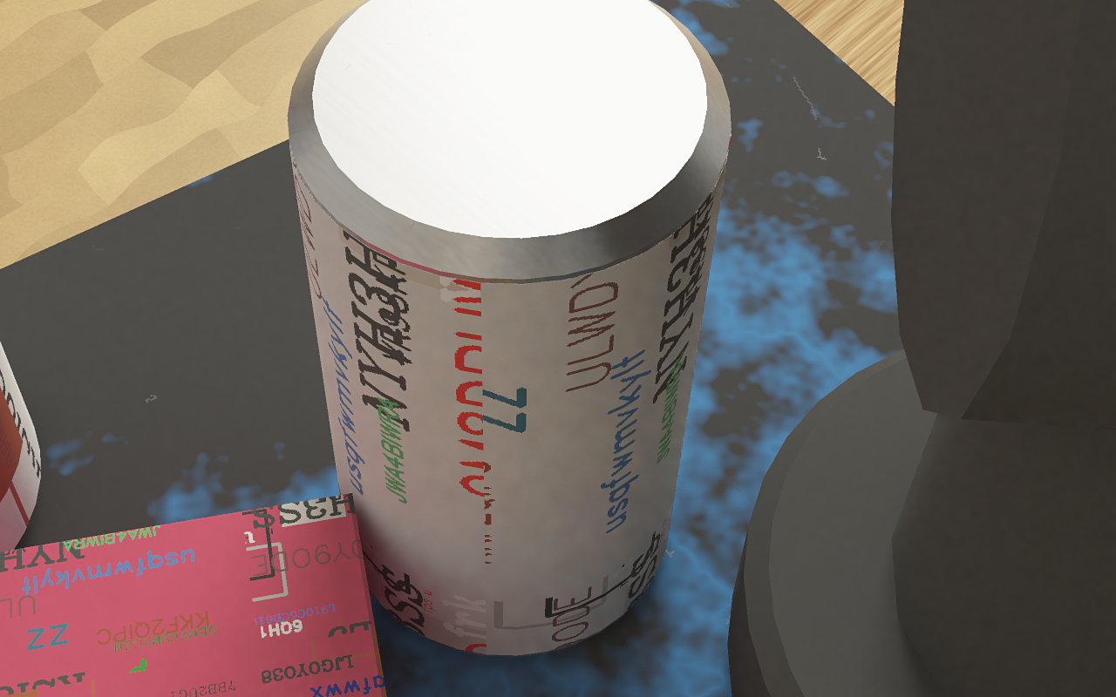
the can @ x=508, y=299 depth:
23.1 cm
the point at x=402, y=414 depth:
26.1 cm
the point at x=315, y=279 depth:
25.7 cm
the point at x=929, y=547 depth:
27.0 cm
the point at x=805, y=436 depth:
31.4 cm
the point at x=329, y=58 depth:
24.7 cm
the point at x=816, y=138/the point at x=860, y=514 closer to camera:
the point at x=860, y=514
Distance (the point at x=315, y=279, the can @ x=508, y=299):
4.1 cm
